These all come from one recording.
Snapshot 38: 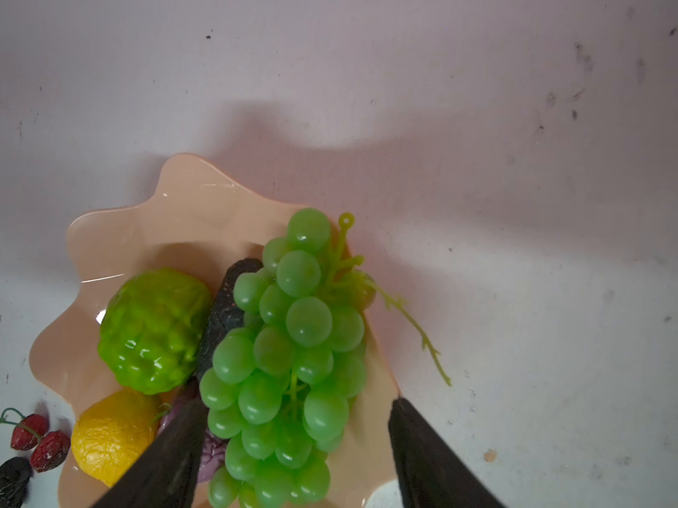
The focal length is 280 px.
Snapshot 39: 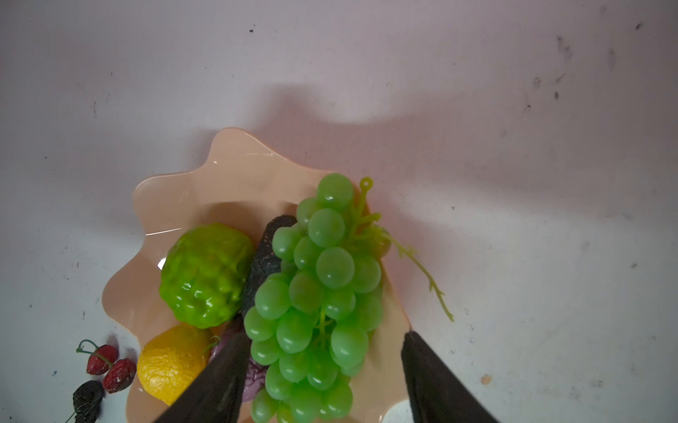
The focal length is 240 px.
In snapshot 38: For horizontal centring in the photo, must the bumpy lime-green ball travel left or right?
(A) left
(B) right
(B)
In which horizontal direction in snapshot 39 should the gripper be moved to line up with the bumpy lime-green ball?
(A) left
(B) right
(A)
